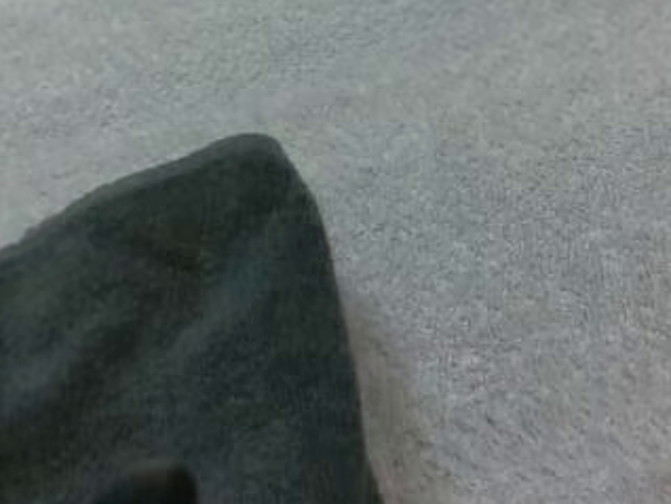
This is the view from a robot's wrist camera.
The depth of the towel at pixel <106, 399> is 0.309 m.
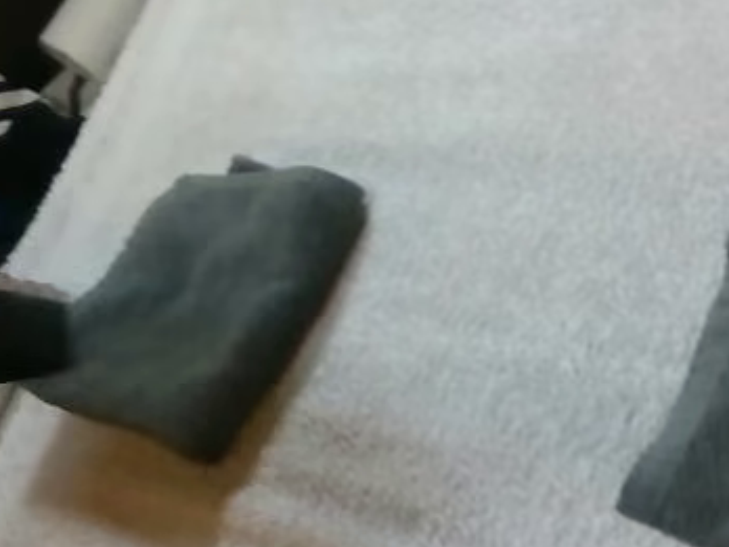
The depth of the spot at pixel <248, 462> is 0.569 m.
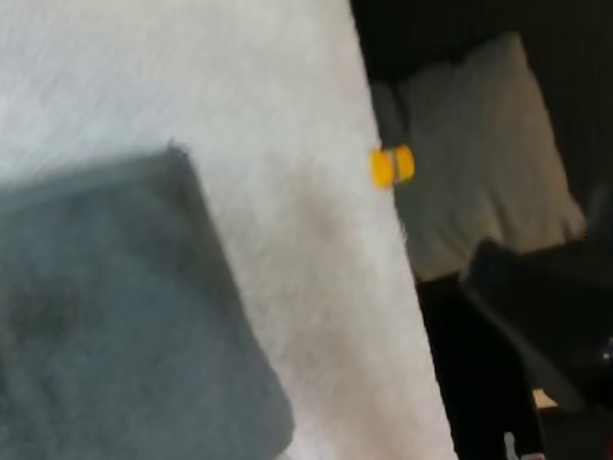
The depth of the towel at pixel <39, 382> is 0.236 m.
